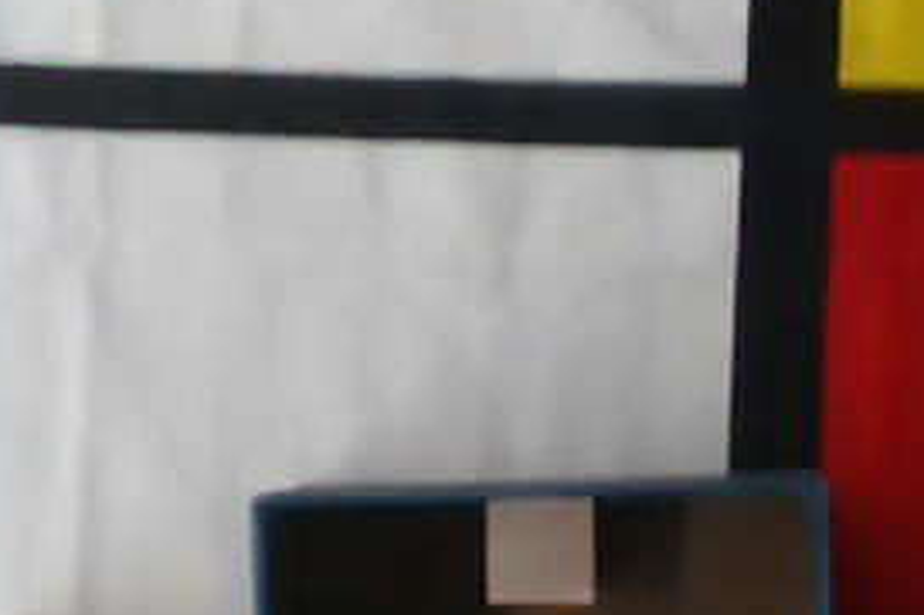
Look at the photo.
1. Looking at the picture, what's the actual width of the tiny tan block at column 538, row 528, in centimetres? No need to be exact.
Probably around 3cm.
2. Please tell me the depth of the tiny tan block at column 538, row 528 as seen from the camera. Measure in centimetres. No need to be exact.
It's 42cm away.
